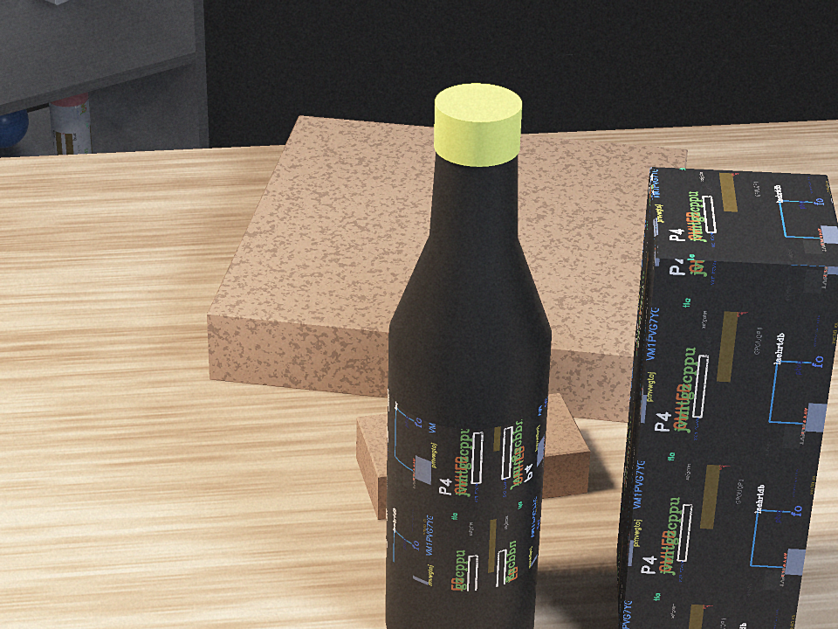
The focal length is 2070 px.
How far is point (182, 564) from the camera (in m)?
0.862
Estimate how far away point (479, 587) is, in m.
0.788
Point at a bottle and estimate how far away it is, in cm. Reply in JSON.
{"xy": [468, 389], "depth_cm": 74.0}
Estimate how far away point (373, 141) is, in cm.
110.8
